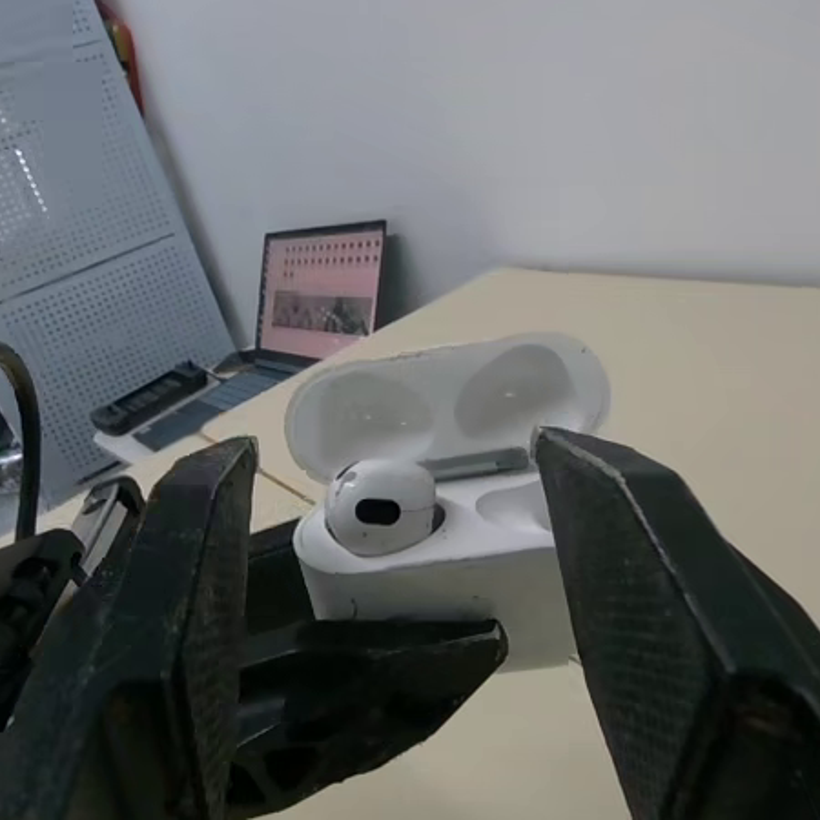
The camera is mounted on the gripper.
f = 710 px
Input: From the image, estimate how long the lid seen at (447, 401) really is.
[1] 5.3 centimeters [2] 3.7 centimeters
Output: [1]
